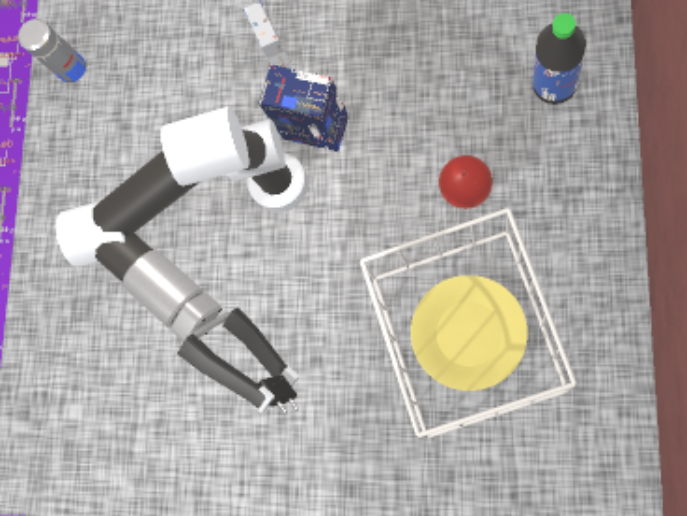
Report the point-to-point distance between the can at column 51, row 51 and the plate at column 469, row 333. 2.6ft.
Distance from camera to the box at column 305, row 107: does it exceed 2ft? Yes.
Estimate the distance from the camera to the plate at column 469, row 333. 4.1ft.
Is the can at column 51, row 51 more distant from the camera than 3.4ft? Yes.
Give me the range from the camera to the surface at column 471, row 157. 4.1ft.
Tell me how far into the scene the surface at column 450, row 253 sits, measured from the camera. 4.2ft.
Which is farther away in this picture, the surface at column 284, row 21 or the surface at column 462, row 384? The surface at column 284, row 21.
